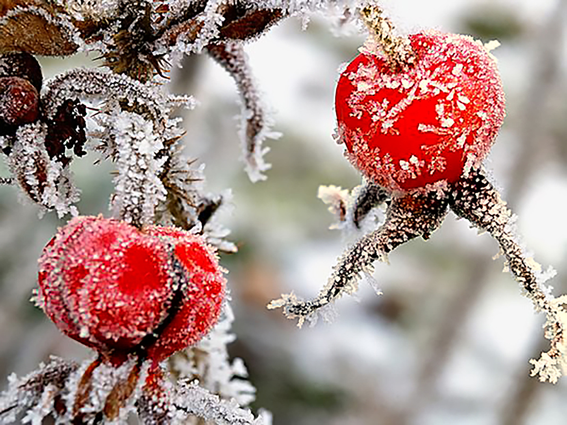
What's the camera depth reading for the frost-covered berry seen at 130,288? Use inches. 4.9
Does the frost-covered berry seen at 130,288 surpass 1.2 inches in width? no
